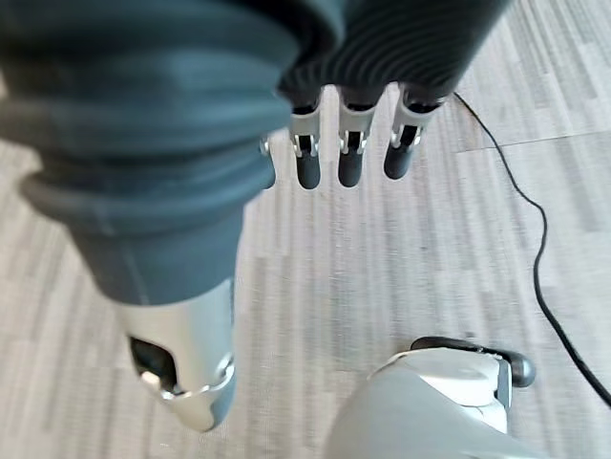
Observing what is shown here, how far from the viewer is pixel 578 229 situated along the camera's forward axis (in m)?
0.545

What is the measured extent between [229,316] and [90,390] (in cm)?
87.6

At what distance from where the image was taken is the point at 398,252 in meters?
0.625

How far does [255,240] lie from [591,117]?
0.756 m

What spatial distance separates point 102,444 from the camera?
67.3 cm

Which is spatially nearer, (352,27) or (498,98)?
(352,27)

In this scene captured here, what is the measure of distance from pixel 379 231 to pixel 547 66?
53.2cm

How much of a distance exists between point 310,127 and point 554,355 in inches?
23.94

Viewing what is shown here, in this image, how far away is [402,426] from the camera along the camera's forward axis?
0.782ft

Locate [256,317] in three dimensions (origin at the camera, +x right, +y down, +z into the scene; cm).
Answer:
(-7.8, 16.6, 66.7)

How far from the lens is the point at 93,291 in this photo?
0.829 metres

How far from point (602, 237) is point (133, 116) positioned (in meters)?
0.758

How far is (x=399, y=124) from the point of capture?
148 millimetres

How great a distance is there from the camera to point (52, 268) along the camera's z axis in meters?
0.914

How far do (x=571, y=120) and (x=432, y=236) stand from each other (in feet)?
1.221

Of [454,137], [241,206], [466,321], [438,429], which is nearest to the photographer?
[241,206]

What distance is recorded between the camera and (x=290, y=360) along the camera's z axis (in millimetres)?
617

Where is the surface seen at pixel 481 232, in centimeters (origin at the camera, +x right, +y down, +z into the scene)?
(37.6, -2.1, 59.4)

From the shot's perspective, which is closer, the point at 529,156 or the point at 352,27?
the point at 352,27

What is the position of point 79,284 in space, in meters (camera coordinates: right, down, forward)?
(-0.603, 0.116, 0.854)

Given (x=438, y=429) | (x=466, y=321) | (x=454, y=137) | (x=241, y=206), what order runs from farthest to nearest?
(x=454, y=137) → (x=466, y=321) → (x=438, y=429) → (x=241, y=206)

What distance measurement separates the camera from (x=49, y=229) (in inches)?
38.81

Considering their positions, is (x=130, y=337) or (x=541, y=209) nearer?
(x=130, y=337)
